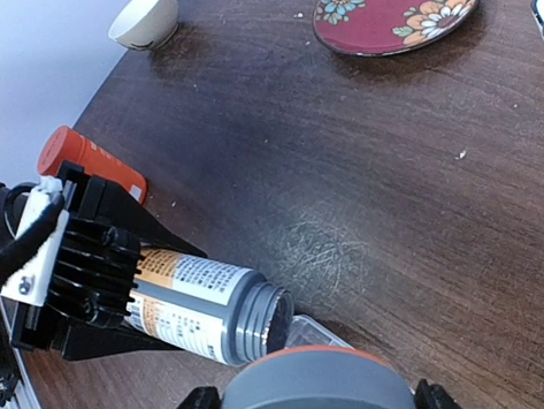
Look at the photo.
Query: Depth comparison between pixel 87,366 and pixel 469,228: which is farther?
Result: pixel 87,366
Query: Check whether the distance from the camera to pixel 140,283 is below 400 mm. (yes/no)
Result: yes
Query: How far does pixel 136,184 lie from the point of view of this shot? (Unit: millimeters)
Result: 377
Query: What's the depth of pixel 101,301 in this frame? (Unit: millimeters)
Result: 118
Query: Could you check if pixel 36,126 is closer to the camera than 400 mm? (yes/no)
Result: no
Query: Pixel 87,366 from pixel 469,228, distance? (Unit: millimeters)
Result: 355
Query: Give me the range from the camera to pixel 163,59. (Unit: millimeters)
Result: 512
